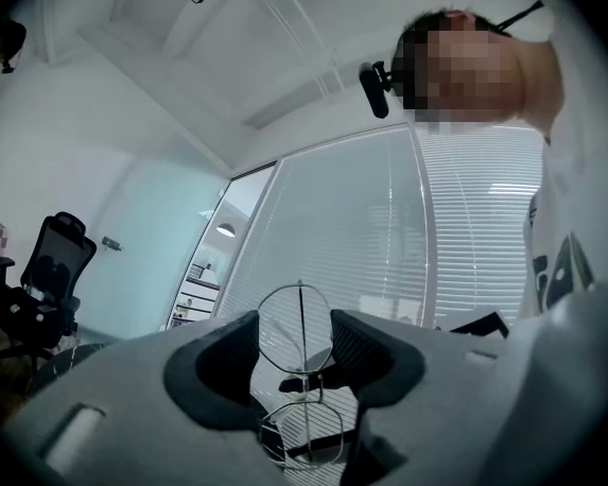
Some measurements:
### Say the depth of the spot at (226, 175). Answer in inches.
The spot at (226, 175) sits about 80.7 in away.

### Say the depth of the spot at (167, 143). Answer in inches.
The spot at (167, 143) sits about 51.9 in away.

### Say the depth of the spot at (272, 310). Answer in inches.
The spot at (272, 310) sits about 30.8 in away.

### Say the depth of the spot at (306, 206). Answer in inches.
The spot at (306, 206) sits about 39.4 in away.

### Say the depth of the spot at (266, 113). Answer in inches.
The spot at (266, 113) sits about 87.4 in away.

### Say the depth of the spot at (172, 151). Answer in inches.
The spot at (172, 151) sits about 54.7 in away.

